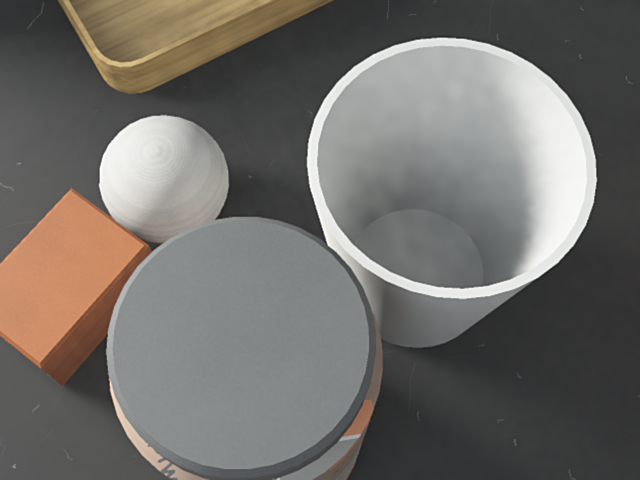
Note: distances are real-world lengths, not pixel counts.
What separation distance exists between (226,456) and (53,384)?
0.540ft

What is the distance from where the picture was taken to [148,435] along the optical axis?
0.231 m

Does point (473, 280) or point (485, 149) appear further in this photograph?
point (473, 280)

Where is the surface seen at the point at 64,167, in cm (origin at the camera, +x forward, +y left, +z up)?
(40.5, 11.4, 3.2)

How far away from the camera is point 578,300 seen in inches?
15.17

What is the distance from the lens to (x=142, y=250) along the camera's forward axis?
356 millimetres

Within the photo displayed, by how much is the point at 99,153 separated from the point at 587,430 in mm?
240

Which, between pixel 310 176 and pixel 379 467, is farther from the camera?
pixel 379 467

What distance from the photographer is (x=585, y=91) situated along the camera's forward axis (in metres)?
0.423

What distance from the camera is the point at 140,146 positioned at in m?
0.352

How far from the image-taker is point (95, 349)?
1.232 feet

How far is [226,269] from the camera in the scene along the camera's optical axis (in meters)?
0.247

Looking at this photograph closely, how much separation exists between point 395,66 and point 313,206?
0.107 metres

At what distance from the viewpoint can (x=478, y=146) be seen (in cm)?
34.4

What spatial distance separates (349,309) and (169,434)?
0.057 metres

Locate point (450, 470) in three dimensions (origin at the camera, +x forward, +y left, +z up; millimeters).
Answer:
(359, -51, -91)
